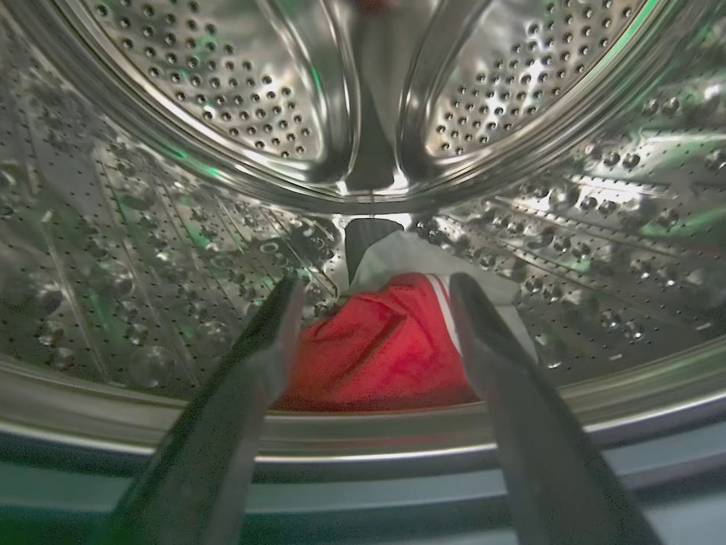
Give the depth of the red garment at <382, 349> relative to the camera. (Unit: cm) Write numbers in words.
twenty-two centimetres
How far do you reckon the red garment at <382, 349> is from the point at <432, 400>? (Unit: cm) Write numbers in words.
four centimetres
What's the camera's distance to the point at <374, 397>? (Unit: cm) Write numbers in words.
twenty centimetres
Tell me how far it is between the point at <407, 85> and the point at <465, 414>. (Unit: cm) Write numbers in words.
twenty-nine centimetres
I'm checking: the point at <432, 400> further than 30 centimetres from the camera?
no
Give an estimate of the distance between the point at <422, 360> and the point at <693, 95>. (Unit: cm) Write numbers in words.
thirty-three centimetres
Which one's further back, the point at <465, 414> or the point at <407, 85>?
the point at <407, 85>
